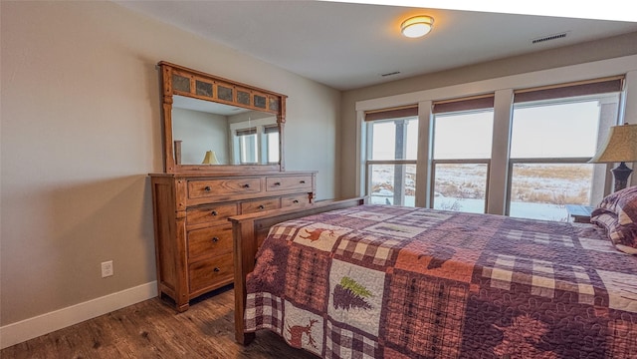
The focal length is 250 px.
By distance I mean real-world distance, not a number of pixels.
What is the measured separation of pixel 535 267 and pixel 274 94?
281 cm

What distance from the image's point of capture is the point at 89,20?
179cm

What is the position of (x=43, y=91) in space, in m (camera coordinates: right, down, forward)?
(-1.78, -0.57, 1.64)

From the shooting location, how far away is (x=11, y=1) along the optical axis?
1511 mm

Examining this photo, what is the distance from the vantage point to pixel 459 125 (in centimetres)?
332

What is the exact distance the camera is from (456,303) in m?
0.92

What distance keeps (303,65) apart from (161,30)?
1497 mm

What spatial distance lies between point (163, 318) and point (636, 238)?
107 inches

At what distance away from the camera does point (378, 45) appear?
2578 millimetres

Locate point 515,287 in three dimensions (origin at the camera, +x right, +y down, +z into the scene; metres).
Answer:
(0.66, 0.36, 0.86)

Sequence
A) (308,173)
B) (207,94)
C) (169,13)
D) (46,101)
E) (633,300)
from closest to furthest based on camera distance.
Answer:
(633,300) < (46,101) < (169,13) < (207,94) < (308,173)

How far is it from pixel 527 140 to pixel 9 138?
449 centimetres

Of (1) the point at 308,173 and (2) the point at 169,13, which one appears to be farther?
(1) the point at 308,173

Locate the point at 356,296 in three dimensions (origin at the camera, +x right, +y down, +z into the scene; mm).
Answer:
(172, 525, 1140)

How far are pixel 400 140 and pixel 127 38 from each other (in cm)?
332

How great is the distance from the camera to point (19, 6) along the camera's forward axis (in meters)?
1.54

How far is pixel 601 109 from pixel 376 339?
10.9 feet

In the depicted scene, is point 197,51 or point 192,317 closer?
point 192,317

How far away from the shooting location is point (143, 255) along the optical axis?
2.11m

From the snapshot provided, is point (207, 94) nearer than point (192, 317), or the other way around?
point (192, 317)

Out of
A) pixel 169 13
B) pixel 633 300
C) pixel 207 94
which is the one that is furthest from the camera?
pixel 207 94

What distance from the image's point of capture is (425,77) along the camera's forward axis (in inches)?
133

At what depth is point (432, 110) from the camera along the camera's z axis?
338cm
